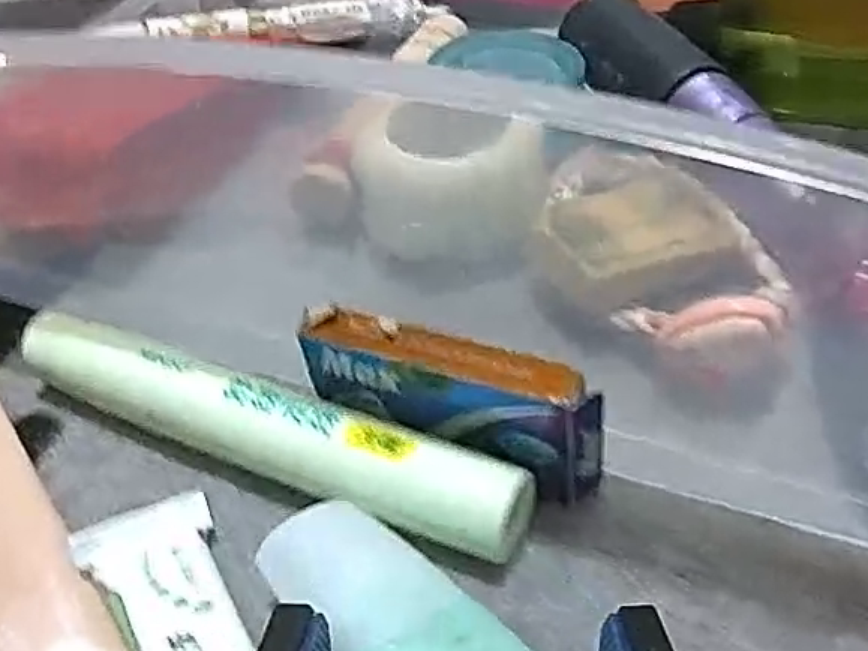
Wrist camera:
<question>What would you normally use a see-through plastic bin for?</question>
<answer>Storing and organising small items</answer>
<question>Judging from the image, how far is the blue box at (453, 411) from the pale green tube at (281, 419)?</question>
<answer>Close to 2.9 cm.</answer>
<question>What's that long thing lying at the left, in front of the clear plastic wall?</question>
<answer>It's a pale green cylinder with green print and a yellow patch.</answer>
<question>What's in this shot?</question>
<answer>A cluttered grey surface with a small blue and orange box, a few tubes, and a translucent plastic bin holding assorted items.</answer>
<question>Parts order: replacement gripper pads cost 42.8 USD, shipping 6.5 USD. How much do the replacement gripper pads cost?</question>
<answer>The gripper pads cost 42.8 USD.</answer>
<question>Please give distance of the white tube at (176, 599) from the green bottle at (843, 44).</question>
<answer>That's roughly 18.2 cm.</answer>
